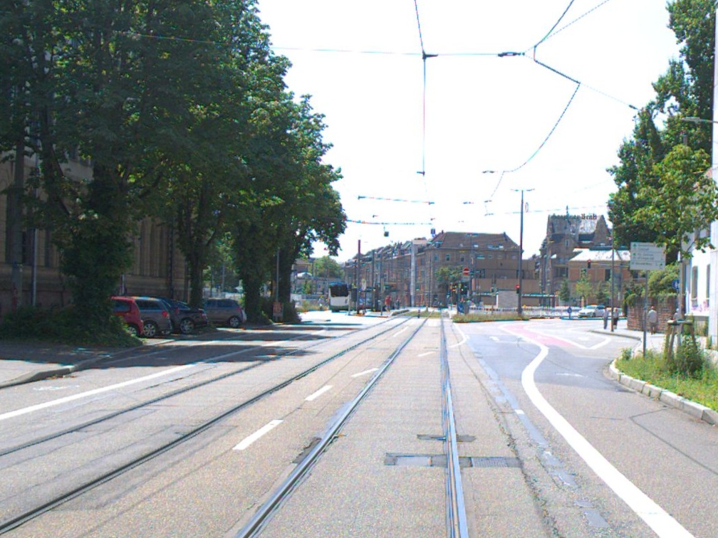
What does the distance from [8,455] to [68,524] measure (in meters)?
4.11

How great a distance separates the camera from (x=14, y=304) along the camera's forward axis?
4664 cm

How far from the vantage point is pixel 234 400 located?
18143 millimetres

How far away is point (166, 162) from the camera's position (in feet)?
129

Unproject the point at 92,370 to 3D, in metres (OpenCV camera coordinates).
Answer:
(-6.14, 2.26, 27.44)

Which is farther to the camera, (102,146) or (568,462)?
(102,146)

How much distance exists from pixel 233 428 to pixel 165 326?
103 ft

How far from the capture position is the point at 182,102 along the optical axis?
36330 mm

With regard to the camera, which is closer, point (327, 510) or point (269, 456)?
point (327, 510)

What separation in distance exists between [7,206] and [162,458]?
36846 millimetres

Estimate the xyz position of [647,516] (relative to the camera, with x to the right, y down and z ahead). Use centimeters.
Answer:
(221, 181, 862)

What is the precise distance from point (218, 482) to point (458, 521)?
2549 millimetres

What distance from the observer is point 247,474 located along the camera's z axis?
10484 mm

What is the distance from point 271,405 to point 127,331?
2202cm

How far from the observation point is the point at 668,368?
2422 centimetres

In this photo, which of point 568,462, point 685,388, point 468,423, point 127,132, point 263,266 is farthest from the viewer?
point 263,266

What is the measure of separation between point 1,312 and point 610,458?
36958mm

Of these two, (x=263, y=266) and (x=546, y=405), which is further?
(x=263, y=266)

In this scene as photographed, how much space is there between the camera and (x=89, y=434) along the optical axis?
13751 millimetres

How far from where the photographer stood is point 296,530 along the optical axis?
26.1ft

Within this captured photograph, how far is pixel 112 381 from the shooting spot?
76.3 feet

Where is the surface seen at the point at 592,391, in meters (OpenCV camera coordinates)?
(4.46, 2.22, 21.59)

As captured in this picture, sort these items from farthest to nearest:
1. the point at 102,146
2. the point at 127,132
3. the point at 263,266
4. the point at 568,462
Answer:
the point at 263,266, the point at 102,146, the point at 127,132, the point at 568,462
